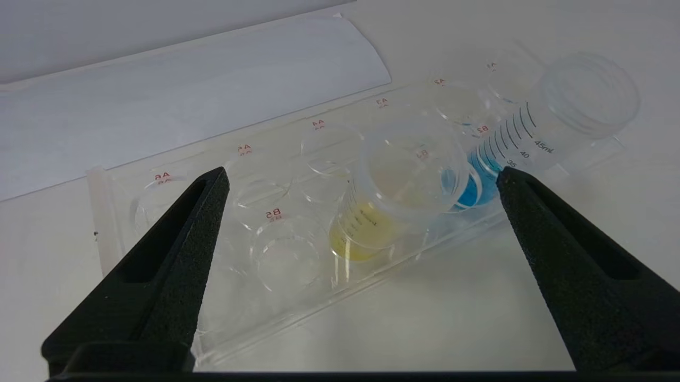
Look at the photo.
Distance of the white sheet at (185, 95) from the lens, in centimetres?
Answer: 26.5
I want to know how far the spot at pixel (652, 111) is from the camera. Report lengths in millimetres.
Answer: 293
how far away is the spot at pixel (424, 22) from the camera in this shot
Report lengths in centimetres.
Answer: 34.1
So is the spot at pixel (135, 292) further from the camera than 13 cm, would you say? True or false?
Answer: false
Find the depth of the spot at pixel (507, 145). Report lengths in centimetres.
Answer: 14.1
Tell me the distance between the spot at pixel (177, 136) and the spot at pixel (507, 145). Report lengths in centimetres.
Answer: 21.4
